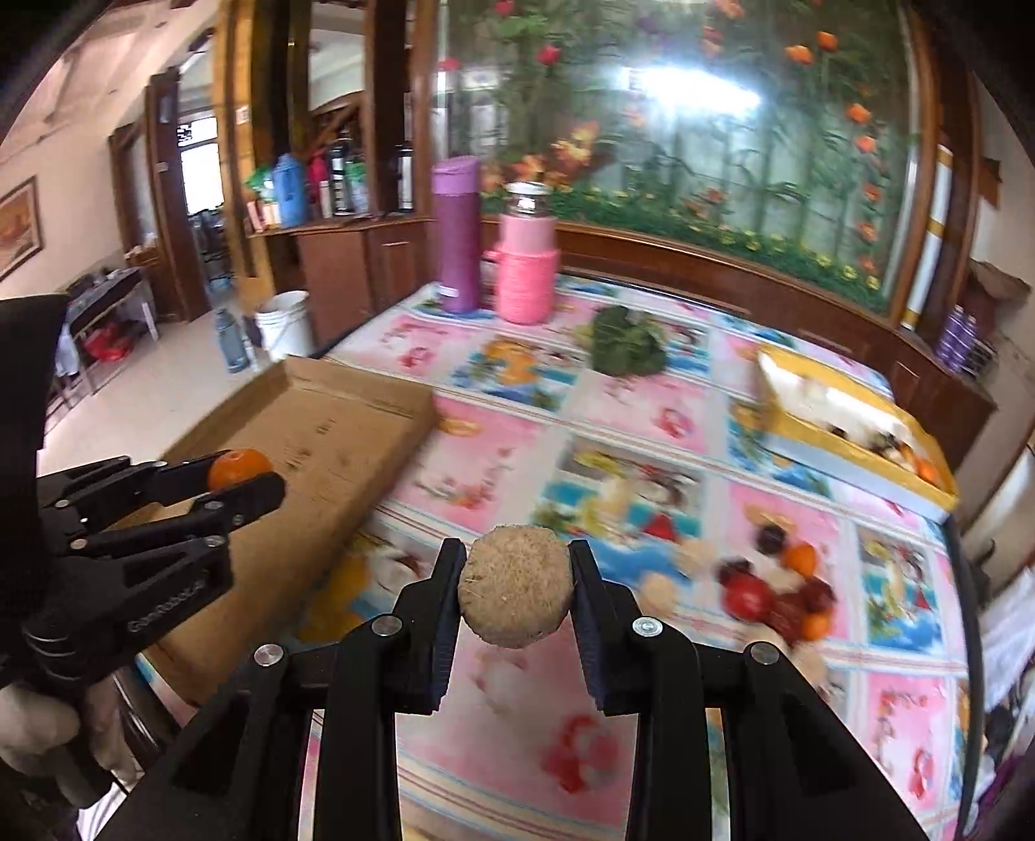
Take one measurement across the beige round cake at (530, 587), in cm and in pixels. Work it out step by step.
Actual span ≈ 2.9 cm
Opposite edges: (458, 587), (572, 587)
Span in pixels = 572 − 458 = 114 px
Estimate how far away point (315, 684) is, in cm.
6.1
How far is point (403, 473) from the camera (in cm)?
31.1
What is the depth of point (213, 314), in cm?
264.8
